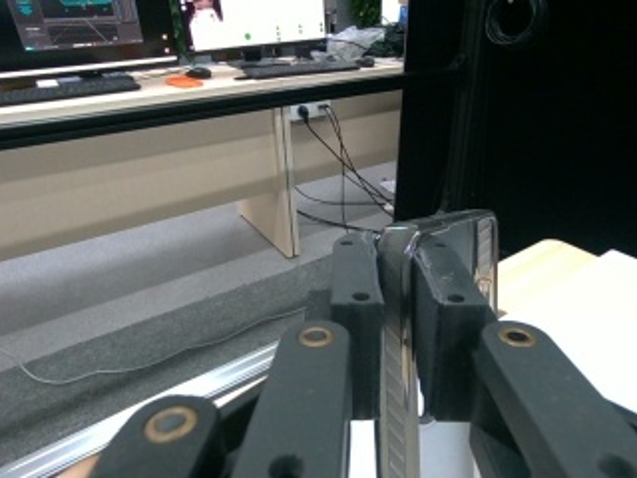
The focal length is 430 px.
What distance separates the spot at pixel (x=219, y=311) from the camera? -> Roughly 1.64 m
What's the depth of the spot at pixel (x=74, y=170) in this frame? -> Roughly 1.37 m
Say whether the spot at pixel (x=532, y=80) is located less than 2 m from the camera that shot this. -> Yes
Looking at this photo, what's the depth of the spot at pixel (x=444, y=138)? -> Roughly 1.46 m
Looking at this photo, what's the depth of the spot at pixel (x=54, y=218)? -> Roughly 1.40 m
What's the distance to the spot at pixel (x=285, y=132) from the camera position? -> Roughly 1.62 m
